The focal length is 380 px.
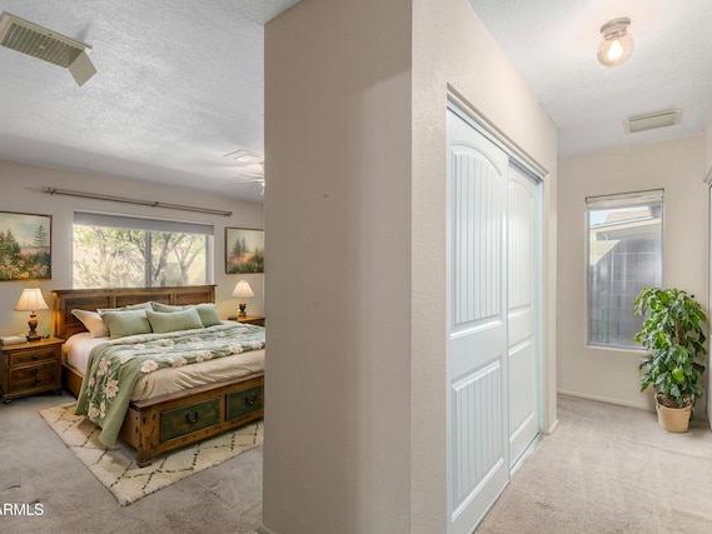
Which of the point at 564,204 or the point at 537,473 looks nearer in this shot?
the point at 537,473

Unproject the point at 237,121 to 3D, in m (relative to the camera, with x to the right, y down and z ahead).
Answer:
(-0.94, -1.14, 3.03)

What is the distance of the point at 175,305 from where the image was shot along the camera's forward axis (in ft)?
17.1

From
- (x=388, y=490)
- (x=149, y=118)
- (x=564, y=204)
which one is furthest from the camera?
(x=564, y=204)

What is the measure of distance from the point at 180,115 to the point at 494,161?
2.28 meters

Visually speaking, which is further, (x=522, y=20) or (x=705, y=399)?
(x=705, y=399)

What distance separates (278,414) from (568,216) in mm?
3552

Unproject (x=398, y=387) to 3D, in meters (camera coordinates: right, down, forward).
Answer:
(0.15, 0.44, 1.40)

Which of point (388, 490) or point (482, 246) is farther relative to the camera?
point (482, 246)

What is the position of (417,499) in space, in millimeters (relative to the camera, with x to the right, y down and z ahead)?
(225, 855, 1413)

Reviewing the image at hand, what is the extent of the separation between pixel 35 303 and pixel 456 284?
172 inches

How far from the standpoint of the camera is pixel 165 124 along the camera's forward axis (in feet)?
9.97

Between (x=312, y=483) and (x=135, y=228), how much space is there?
4.45m

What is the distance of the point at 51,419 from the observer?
11.0 feet

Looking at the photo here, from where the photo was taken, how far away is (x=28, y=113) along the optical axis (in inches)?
111

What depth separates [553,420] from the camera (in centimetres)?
314

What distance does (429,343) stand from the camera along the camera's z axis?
1491 mm

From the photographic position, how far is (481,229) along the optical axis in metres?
1.98

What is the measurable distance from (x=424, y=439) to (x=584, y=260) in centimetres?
327

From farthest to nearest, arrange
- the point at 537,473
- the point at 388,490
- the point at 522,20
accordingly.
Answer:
1. the point at 537,473
2. the point at 522,20
3. the point at 388,490

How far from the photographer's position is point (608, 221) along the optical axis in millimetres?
3823

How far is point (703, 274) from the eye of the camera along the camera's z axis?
3.33 meters

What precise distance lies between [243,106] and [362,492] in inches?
99.6
